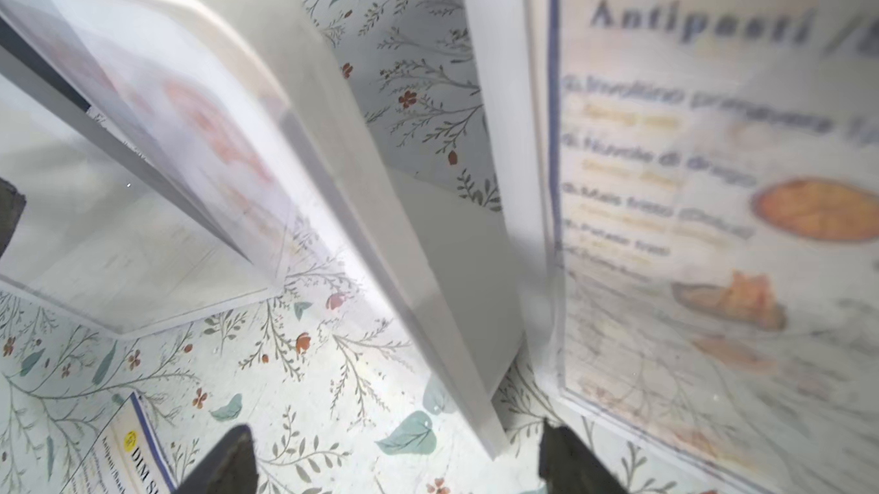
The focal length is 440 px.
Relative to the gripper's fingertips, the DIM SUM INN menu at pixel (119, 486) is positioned 196mm left, 206mm down and 121mm forward.
